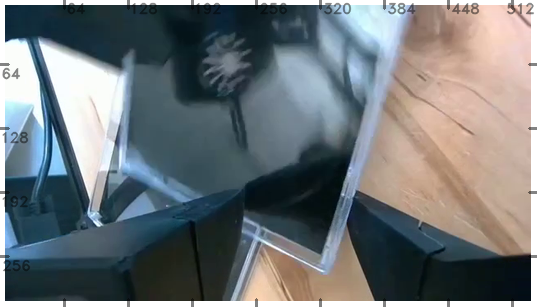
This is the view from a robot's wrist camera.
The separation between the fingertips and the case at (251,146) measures 0.037 m.
